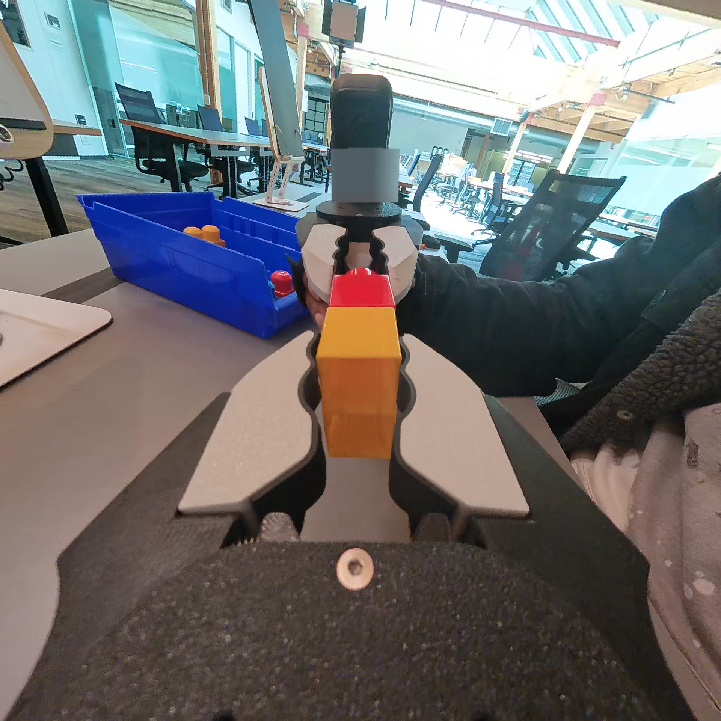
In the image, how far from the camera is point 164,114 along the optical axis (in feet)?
15.730

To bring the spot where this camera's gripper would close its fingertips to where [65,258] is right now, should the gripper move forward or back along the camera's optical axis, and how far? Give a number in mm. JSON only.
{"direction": "forward", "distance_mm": 304}

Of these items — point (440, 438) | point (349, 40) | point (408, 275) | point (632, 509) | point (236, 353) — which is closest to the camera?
point (440, 438)

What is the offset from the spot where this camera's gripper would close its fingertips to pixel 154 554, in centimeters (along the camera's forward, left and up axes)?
(-9.0, 3.5, -4.4)

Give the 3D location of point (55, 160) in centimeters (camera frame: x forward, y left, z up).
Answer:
(426.5, 430.7, 281.9)

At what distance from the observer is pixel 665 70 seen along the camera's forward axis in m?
4.241

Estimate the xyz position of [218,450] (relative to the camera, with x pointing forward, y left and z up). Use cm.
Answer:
(7.3, 3.4, -2.2)

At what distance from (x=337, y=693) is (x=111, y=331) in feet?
1.332

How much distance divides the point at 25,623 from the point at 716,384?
445mm

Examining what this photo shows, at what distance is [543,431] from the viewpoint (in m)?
0.327

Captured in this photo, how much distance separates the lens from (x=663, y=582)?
0.689 feet

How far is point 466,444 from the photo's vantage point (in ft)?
0.251

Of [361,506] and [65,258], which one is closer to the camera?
[361,506]

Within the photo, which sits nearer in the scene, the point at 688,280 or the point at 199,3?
the point at 688,280

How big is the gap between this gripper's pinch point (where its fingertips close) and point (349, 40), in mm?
3360

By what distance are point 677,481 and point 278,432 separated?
32.1 centimetres

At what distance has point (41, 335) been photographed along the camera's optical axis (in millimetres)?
300

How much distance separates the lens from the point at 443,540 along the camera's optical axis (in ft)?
0.185

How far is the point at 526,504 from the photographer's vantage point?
0.063 m

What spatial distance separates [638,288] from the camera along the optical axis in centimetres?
31.4

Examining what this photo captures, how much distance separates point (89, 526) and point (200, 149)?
12.746 ft

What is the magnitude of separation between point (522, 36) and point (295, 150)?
20.995ft

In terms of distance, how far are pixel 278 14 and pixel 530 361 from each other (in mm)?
1405

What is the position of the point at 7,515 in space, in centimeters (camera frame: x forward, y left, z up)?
(17.7, 20.6, -9.0)

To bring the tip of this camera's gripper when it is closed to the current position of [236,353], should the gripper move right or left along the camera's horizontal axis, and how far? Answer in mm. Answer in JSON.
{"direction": "left", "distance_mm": 139}

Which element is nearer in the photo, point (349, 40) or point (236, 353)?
point (236, 353)

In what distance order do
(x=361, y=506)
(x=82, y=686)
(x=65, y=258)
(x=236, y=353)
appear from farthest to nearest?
(x=65, y=258)
(x=236, y=353)
(x=361, y=506)
(x=82, y=686)
